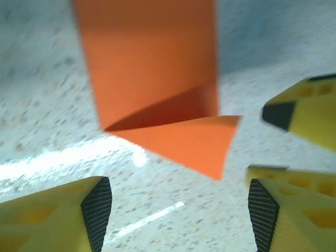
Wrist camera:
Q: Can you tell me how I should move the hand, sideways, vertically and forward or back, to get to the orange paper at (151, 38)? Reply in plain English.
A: In the end effector's own frame, reaching the orange paper at (151, 38) takes a move of 0.7 inches to the left, 1.3 inches up and 3.5 inches forward.
